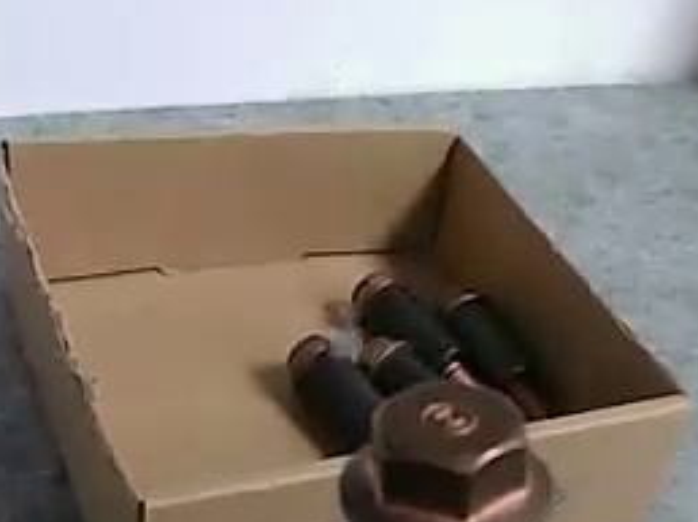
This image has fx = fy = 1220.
Prompt: Please report the distance between the lens and point <585, 520>. Round it. Reply in plain English.
Response: That's 33 cm.

Prompt: Based on this photo, what's the distance between point <585, 520> and point <596, 12>? Round it. Reply in plain English.
Response: Just about 32 cm.

Prompt: Need depth of point <596, 12> from the camera. Round it. Reply in plain English.
Response: Approximately 58 cm.

Prompt: Give me the range from the camera to point <215, 485>. Round it. Reply in plain English.
Response: The camera is 26 cm from point <215, 485>.

